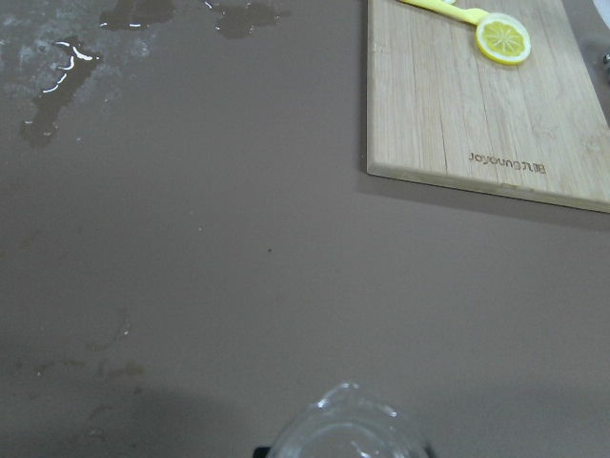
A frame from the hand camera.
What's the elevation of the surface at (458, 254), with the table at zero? 0.000m
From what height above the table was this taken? 0.286m
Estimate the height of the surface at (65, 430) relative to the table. 0.000m
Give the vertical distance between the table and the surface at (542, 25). 0.017m
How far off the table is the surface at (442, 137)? 0.016m
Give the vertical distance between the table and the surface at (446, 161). 0.016m
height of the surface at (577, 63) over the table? 0.017m
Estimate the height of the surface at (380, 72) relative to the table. 0.015m
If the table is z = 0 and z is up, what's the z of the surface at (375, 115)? 0.015m
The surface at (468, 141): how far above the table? 0.016m
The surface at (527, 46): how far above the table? 0.026m
